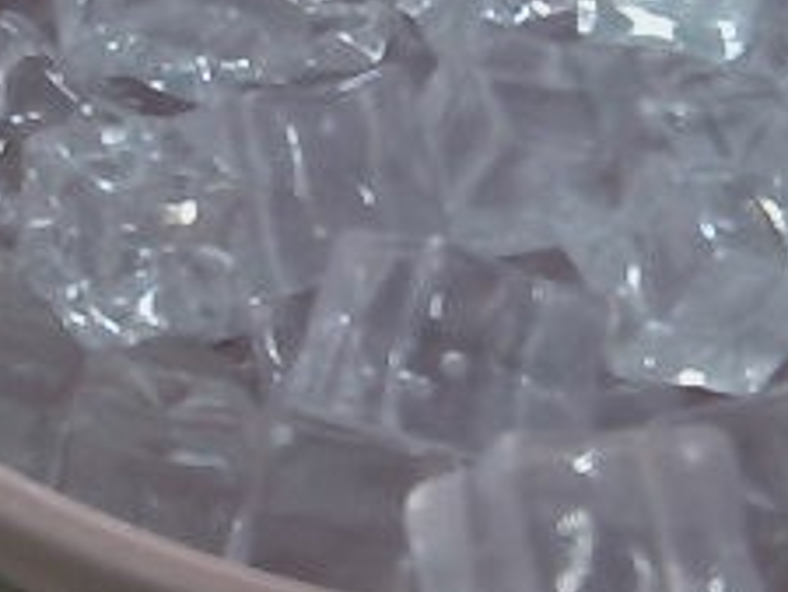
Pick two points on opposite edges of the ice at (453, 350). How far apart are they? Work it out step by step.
True size ≈ 2.8 cm
Edges: (313, 311), (586, 388)
Size in the image = √((586 - 313)² + (388 - 311)²) = 284 px
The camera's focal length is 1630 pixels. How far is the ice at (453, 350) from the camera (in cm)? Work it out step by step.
Distance = focal length × true size / size in the image = 1630 × 2.8 / 284 = 16.1 cm
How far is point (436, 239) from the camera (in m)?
0.17
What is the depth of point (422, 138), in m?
0.18
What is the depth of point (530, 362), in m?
0.16
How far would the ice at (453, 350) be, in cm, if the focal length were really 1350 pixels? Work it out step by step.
Distance = focal length × true size / size in the image = 1350 × 2.8 / 284 = 13.3 cm
